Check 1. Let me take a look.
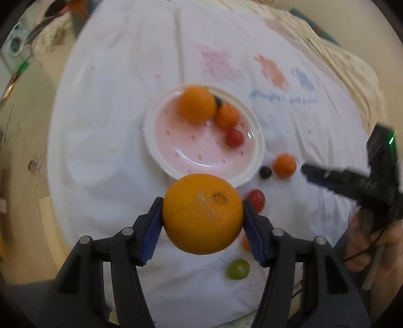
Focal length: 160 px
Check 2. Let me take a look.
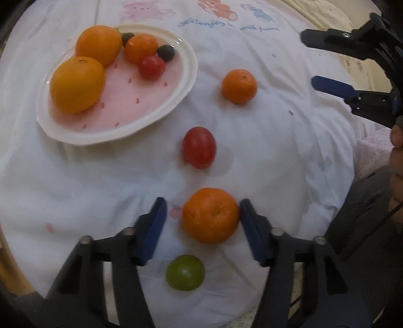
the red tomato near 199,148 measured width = 3.0 cm
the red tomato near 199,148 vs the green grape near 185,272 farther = the red tomato
